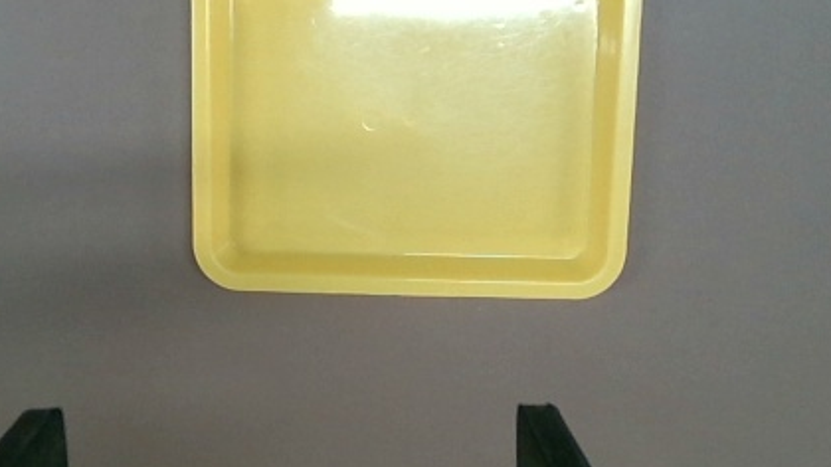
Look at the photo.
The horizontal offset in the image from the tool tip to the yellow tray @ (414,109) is 71 millimeters to the right.
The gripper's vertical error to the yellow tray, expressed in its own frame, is 34 millimeters up.
